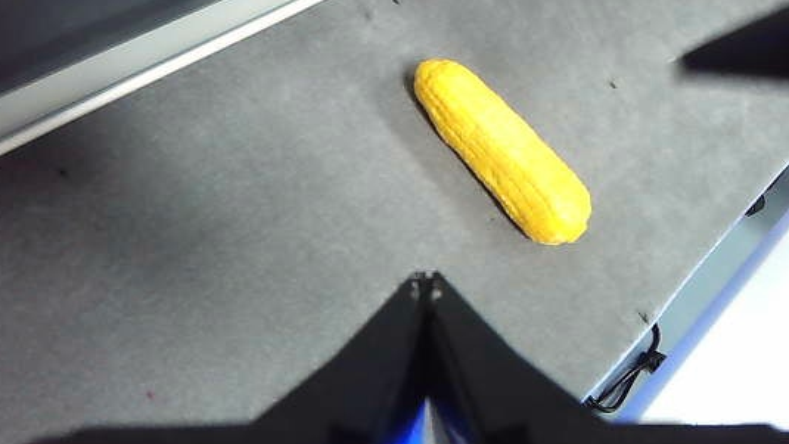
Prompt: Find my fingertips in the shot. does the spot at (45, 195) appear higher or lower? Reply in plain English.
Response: In the shot, the spot at (45, 195) appears higher than the fingertips.

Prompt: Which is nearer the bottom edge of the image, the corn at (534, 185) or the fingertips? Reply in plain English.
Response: The fingertips are closer to the bottom edge than the corn at (534, 185).

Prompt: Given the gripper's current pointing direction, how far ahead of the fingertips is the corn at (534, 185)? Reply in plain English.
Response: In the pointing direction, the distance still to close between the jaws and the corn at (534, 185) is 23.8 cm.

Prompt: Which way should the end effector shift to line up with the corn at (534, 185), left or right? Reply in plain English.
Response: In the photo, the corn at (534, 185) is found to the right of the gripper.

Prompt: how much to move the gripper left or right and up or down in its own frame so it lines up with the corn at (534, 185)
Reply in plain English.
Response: Aligning the claw with the corn at (534, 185) in the gripper's frame takes 5.9 cm to the right and 7.2 cm down.

